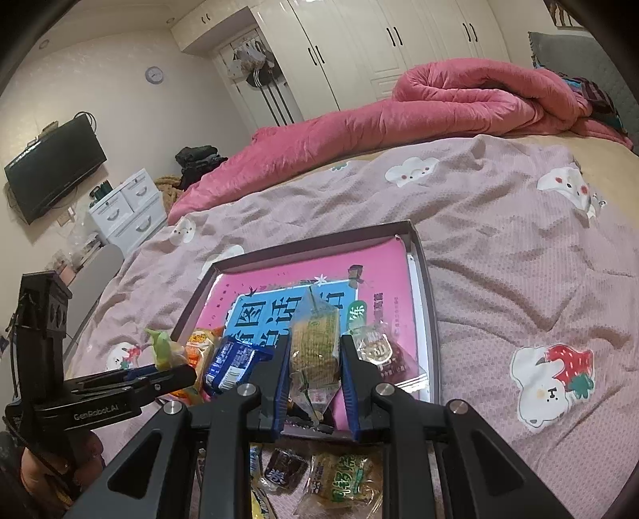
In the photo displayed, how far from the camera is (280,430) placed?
0.067 metres

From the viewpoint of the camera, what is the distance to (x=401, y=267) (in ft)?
0.817

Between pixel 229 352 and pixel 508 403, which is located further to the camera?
pixel 229 352

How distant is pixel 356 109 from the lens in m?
0.578

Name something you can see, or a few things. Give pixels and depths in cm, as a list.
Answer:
- dresser (128,207): 116.8 cm
- blue packet (232,363): 21.5 cm
- rolled pink duvet (439,107): 48.0 cm

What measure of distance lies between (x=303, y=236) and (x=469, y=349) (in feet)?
0.884

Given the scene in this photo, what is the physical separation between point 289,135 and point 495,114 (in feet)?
2.165

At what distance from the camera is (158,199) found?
54.31 inches

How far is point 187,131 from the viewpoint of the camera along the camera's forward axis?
1.937m

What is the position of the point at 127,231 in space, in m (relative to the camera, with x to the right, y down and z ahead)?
(-1.168, -0.298, 1.168)

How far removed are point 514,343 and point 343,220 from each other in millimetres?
266

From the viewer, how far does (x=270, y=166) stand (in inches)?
25.20

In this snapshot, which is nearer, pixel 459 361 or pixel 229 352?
pixel 459 361

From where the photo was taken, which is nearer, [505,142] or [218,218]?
[505,142]

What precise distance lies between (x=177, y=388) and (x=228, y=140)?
3.123m

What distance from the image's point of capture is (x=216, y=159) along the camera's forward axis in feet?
6.304

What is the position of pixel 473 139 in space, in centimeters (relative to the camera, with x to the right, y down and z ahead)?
(28.5, -25.5, 32.4)

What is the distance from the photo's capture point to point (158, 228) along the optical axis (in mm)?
1375
